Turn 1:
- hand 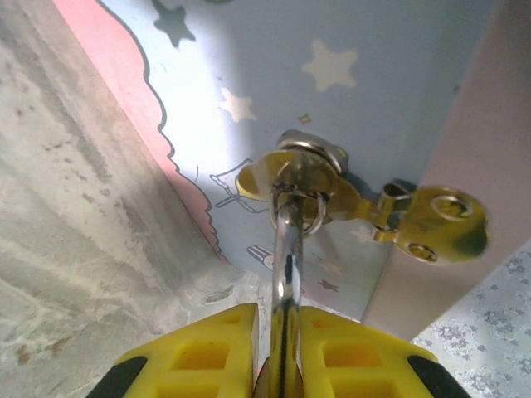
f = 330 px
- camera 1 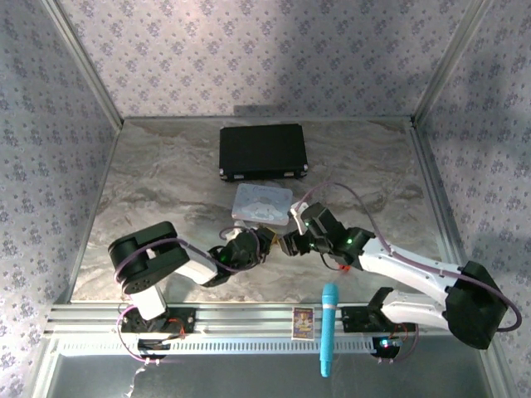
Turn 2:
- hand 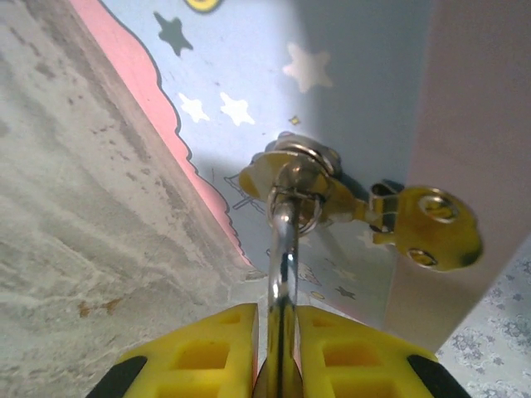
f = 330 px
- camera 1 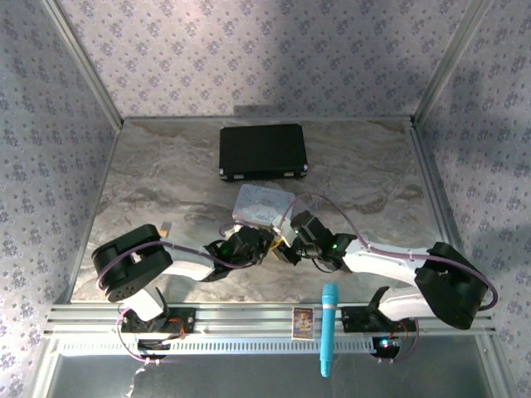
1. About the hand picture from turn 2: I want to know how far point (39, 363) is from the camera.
Approx. 7.3 centimeters
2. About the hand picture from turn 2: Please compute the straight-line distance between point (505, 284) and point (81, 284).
Approx. 70.5 centimeters
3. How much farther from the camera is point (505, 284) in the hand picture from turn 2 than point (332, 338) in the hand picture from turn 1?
51.3 centimeters
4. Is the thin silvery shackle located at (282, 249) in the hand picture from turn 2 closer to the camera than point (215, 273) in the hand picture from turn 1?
Yes
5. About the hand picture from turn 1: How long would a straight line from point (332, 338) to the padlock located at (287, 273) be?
Approx. 2.1 centimeters
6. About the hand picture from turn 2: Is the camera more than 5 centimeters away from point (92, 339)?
Yes
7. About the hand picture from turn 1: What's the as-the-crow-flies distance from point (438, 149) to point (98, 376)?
Approx. 9.9 centimeters
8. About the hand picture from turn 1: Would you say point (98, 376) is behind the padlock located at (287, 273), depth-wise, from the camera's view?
Yes
